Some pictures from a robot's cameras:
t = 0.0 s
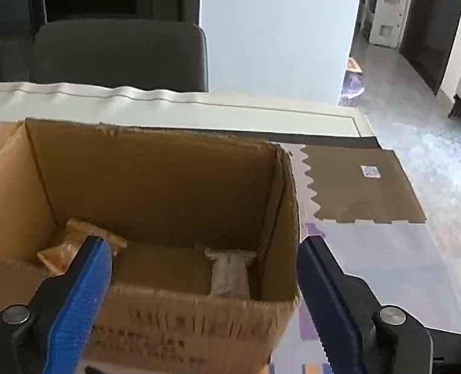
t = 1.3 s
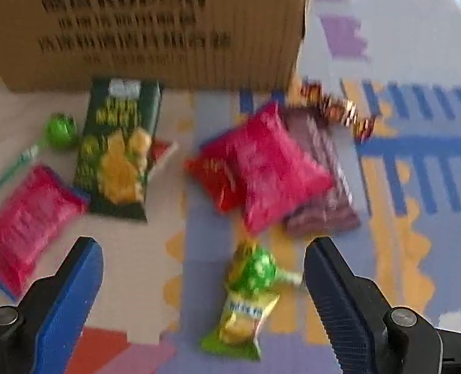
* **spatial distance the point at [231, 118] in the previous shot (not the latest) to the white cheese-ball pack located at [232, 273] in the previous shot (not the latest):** 33.6 cm
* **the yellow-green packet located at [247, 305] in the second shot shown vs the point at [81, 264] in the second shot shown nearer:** The point at [81, 264] in the second shot shown
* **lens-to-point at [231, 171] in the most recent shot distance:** 21.4 cm
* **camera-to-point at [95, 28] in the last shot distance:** 20.6 cm
